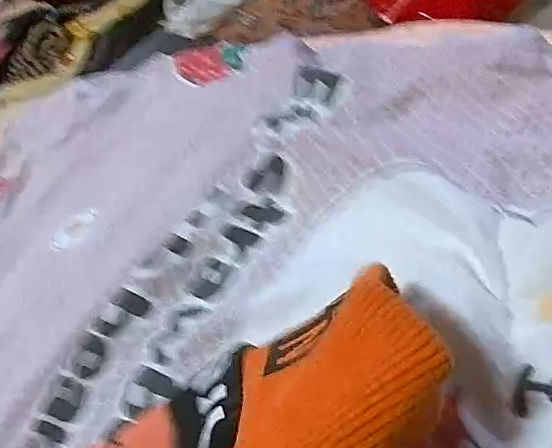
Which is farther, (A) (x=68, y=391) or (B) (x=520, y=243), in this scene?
(A) (x=68, y=391)

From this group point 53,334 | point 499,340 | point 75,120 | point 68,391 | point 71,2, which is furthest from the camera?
point 71,2

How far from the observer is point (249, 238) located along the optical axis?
0.606 feet

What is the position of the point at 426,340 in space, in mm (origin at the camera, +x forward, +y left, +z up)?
(84, -26, -19)

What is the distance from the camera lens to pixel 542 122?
14.7cm

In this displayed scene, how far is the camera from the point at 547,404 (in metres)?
0.10

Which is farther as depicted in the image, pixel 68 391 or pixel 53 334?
pixel 53 334

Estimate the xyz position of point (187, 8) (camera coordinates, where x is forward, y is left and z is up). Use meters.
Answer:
(1.247, 0.219, 0.580)

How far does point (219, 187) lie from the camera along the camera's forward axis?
8.32 inches

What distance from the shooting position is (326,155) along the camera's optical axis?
19.1 cm

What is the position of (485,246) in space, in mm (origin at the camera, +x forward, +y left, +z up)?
(136, -59, -4)

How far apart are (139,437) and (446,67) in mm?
174

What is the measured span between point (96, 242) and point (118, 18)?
4.403 feet

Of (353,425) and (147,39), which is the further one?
(147,39)

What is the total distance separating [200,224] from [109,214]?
87 mm

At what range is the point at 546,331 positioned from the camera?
0.11 meters

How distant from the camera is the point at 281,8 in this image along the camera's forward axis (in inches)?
46.57

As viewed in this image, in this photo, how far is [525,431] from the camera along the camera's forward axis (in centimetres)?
9.8

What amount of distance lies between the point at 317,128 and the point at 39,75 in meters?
1.32

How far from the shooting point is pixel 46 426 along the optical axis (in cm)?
17.2

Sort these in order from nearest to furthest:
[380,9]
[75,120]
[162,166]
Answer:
[162,166] → [75,120] → [380,9]

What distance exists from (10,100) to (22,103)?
55.2 cm

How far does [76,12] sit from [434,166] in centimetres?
148.6
